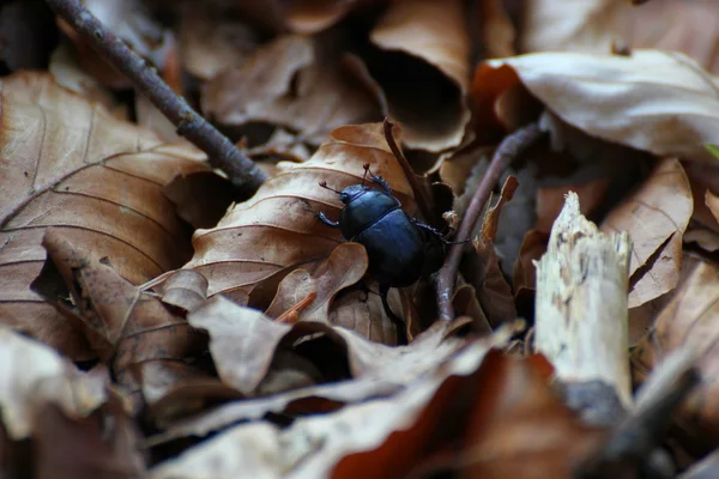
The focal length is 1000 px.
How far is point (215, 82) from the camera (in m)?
0.187
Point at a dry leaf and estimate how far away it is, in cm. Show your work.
Position in the image: (291, 213)
Endpoints: (207, 278), (385, 144)
Size in the image = √((385 - 207)² + (278 - 144)²) = 223 px
Physical size ≈ 3.2 cm
Depth = focal length · physical size / size in the image = 1000 · 3.2 / 223 = 14.3 cm
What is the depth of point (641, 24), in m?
0.193
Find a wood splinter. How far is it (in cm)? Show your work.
Position in the image: (586, 314)
Endpoints: (572, 192), (598, 424)
Size in the image = √((598 - 572)² + (424 - 192)²) = 233 px
Physical size ≈ 2.8 cm
Depth = focal length · physical size / size in the image = 1000 · 2.8 / 233 = 12.0 cm
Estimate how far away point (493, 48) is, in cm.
18.6
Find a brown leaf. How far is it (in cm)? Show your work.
Position in the image: (352, 389)
Endpoints: (151, 440), (514, 328)
Size in the image = √((514 - 151)² + (440 - 328)²) = 380 px
Physical size ≈ 4.4 cm
Depth = focal length · physical size / size in the image = 1000 · 4.4 / 380 = 11.6 cm
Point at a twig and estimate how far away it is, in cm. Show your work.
Position in the image: (477, 207)
Endpoints: (441, 317), (525, 126)
Size in the image = √((525 - 441)² + (317 - 126)²) = 209 px
Physical size ≈ 3.2 cm
Depth = focal length · physical size / size in the image = 1000 · 3.2 / 209 = 15.3 cm
